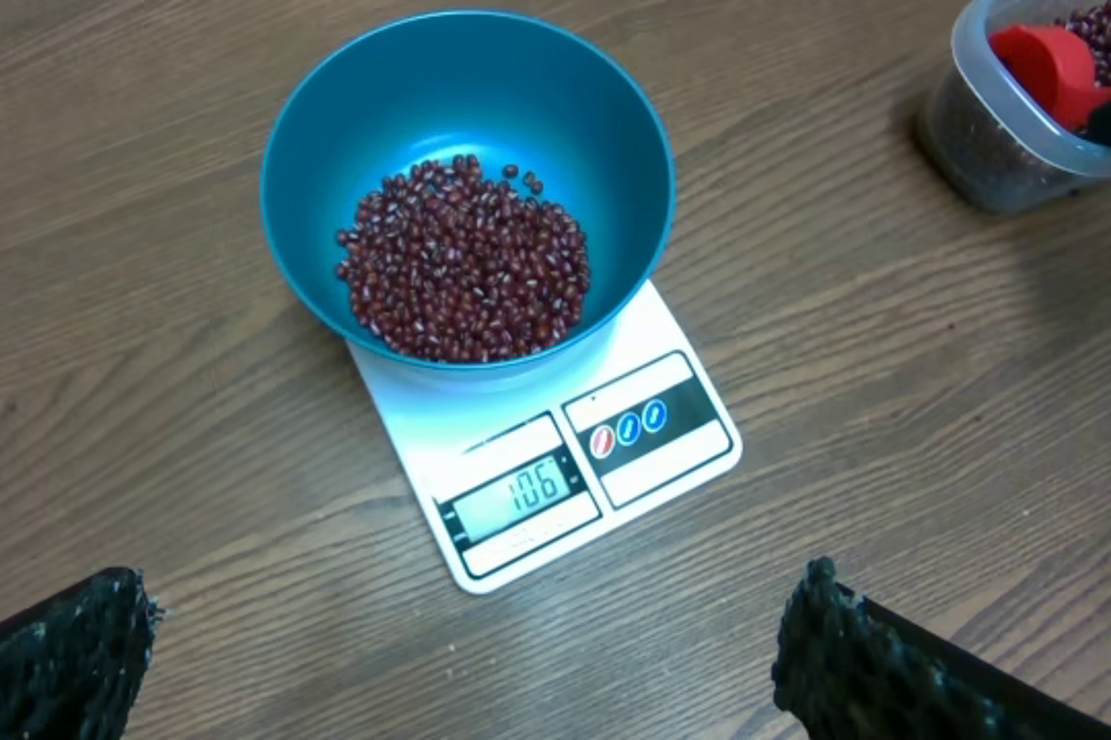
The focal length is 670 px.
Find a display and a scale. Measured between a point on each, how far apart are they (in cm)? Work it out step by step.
Display: at (529, 490), depth ~ 31.4 cm
Scale: at (548, 449), depth ~ 31.8 cm
Offset in the image plane ~ 2.1 cm
Depth offset = 31.8 - 31.4 = 0.4 cm
Total distance = sqrt(offset in the image plane**2 + depth offset**2) = sqrt(2.1**2 + 0.4**2) = 2.1 cm
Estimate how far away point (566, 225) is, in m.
0.329
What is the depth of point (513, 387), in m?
0.324
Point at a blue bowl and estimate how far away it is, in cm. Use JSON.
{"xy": [480, 83], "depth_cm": 32.3}
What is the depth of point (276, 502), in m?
0.330
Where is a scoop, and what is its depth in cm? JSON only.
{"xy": [1042, 52], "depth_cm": 32.6}
